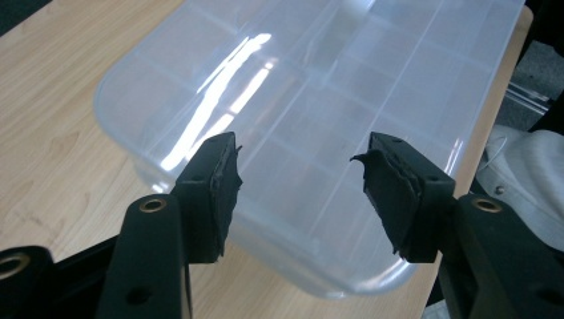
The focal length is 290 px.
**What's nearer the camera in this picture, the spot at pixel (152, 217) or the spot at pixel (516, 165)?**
the spot at pixel (152, 217)

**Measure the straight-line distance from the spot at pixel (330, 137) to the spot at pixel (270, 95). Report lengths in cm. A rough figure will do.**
9 cm

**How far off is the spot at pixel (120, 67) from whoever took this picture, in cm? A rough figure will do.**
37 cm

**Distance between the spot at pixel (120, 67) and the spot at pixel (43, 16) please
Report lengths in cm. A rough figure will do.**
14 cm

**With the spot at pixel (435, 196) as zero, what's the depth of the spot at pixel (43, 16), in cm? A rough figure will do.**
31 cm

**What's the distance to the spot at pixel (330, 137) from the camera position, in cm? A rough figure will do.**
35 cm

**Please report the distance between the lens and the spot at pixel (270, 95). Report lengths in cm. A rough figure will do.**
36 cm

